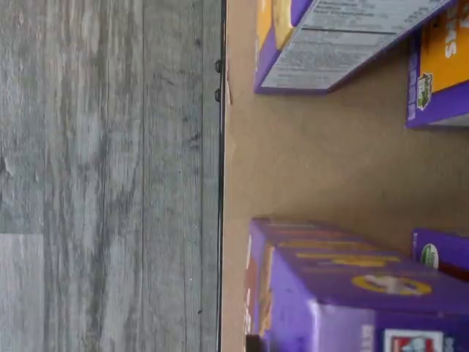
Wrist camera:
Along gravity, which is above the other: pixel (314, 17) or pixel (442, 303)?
pixel (442, 303)
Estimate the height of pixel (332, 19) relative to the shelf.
0.141 m
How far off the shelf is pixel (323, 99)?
0.000 m
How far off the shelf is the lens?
0.295 m
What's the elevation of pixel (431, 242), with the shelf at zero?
0.029 m
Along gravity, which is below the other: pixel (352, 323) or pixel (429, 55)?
pixel (429, 55)
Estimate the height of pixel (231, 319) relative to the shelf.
0.000 m
